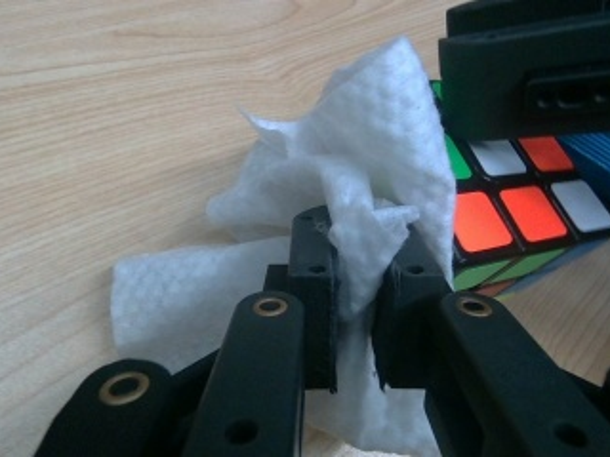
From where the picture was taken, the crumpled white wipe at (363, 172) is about 0.084 meters away.
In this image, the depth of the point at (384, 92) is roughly 0.076 meters.
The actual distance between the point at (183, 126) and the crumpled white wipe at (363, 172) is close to 0.095 meters.
